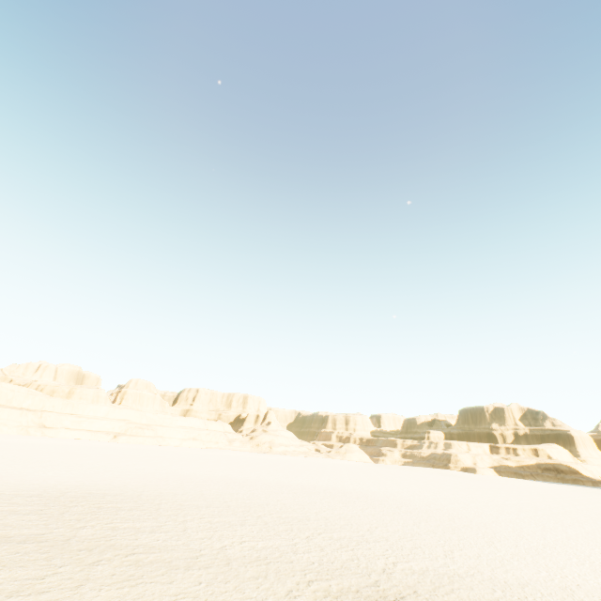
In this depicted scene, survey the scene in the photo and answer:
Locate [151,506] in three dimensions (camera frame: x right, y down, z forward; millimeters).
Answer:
(-7236, 10021, 14609)

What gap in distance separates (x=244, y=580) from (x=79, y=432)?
8029 cm

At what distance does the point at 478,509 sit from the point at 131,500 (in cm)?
2456

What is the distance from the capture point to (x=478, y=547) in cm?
1279

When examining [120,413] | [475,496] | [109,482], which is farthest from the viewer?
[120,413]

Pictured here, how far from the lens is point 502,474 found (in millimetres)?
73375

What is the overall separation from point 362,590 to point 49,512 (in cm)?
1253

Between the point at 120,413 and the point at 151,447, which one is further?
the point at 120,413

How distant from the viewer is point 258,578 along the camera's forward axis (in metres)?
7.96

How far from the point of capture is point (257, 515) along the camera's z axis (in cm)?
1491

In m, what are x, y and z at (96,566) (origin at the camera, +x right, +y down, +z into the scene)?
(-5.29, 6.90, 7.79)

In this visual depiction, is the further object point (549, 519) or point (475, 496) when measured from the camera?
point (475, 496)

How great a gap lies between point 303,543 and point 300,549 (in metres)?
0.84

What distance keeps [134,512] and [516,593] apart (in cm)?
1436

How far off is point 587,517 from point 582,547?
583 inches

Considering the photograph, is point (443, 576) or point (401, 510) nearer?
point (443, 576)

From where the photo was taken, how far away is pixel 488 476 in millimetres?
68750

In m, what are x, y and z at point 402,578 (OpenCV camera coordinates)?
(3.00, 8.19, 8.84)

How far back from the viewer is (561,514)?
81.9 ft

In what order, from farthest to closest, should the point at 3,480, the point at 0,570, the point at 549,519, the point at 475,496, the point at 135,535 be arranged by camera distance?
1. the point at 475,496
2. the point at 549,519
3. the point at 3,480
4. the point at 135,535
5. the point at 0,570

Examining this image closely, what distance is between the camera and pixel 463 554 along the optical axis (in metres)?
11.7

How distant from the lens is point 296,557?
9.76 meters

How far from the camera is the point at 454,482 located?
50.0 metres
